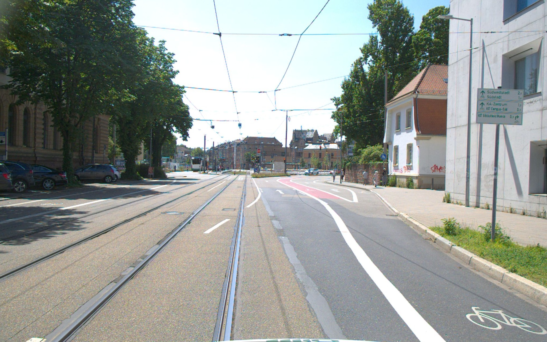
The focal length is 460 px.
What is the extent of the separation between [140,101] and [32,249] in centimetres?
3637

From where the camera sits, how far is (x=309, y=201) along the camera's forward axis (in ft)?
73.3

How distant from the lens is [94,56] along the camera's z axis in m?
28.2

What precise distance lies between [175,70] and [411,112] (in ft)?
75.5

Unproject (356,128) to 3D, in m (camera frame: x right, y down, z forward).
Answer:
(10.29, -5.01, 60.29)

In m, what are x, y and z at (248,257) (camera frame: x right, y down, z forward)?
(-0.52, 1.47, 7.93)

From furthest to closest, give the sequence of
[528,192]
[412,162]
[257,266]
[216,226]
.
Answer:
[412,162], [528,192], [216,226], [257,266]

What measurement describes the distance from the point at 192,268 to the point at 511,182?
1612 centimetres

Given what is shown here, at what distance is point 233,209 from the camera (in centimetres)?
1635

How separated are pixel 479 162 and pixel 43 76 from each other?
2473 cm

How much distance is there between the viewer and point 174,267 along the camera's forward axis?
6.88 m

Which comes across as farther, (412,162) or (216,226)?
(412,162)

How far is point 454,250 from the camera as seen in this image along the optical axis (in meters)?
10.0

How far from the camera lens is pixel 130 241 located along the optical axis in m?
8.90

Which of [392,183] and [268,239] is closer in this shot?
[268,239]

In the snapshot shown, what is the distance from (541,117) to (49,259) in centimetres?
1677

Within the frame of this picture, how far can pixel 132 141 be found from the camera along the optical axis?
45516 mm

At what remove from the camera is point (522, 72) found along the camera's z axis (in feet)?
63.5

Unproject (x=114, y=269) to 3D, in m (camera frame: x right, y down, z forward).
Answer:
(-2.36, 1.38, 6.61)

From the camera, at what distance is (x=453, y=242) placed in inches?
403

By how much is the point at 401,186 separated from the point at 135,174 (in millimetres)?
25940

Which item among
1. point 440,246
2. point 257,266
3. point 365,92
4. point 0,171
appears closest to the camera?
point 257,266

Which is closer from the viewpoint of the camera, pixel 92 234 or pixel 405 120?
pixel 92 234
